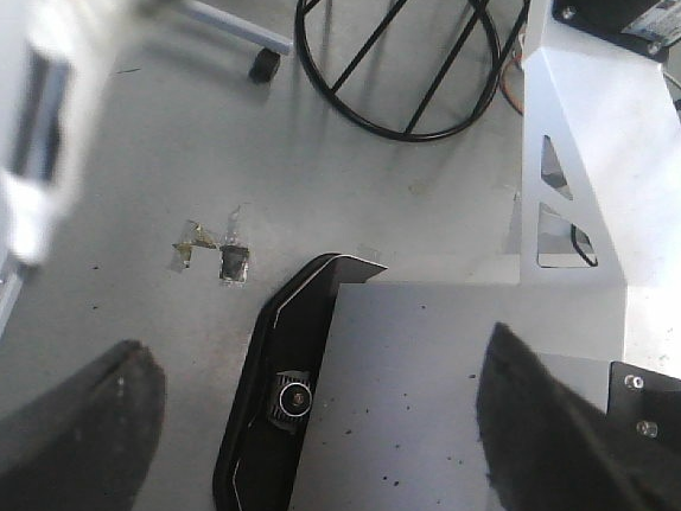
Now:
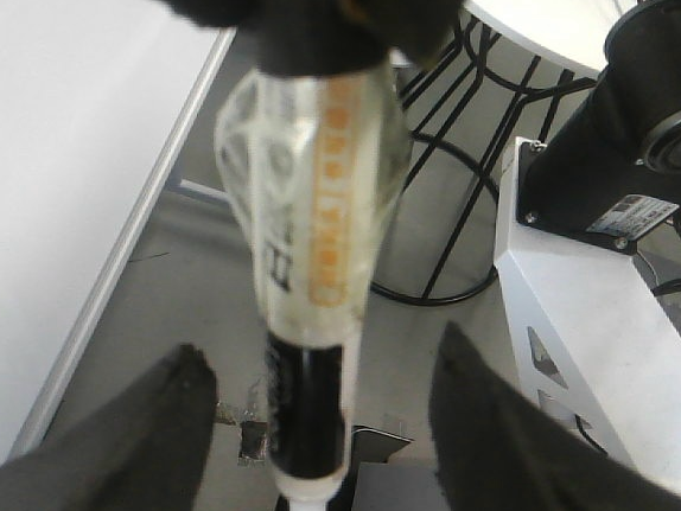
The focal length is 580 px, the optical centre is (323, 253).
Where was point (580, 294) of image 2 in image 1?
[604, 101]
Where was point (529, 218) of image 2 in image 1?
[566, 13]
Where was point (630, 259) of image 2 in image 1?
[659, 66]
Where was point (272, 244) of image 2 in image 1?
moved
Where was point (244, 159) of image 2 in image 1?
moved
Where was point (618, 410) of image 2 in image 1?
[618, 221]
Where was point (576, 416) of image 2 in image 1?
[572, 227]
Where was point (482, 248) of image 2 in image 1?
[469, 84]
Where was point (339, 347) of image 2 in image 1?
moved
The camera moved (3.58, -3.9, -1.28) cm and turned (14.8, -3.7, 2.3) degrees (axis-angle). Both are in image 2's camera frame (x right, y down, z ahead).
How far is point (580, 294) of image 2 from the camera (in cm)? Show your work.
Match in image 1: (604, 101)
Lens distortion: small
Without the rotation = (604, 101) rotated by (-14.8, 3.7, -2.3) degrees = (637, 240)
Parallax in x = 637 - 580 = 57 px
Pixels from centre = 637 - 323 = 314 px
Depth = (focal length · move right - pixels from centre · move ahead) / parallax = (580 · 3.58 - 314 · (-1.28)) / 57 = (2076.4 - (-401.92)) / 57 = 2478.32 / 57 = 43.5 cm
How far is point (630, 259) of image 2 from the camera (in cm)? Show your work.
Match in image 1: (659, 66)
Lens distortion: small
Without the rotation = (659, 66) rotated by (-14.8, 3.7, -2.3) degrees = (687, 204)
Parallax in x = 687 - 630 = 57 px
Pixels from centre = 687 - 323 = 364 px
Depth = (focal length · move right - pixels from centre · move ahead) / parallax = (580 · 3.58 - 364 · (-1.28)) / 57 = (2076.4 - (-465.92)) / 57 = 2542.32 / 57 = 44.6 cm
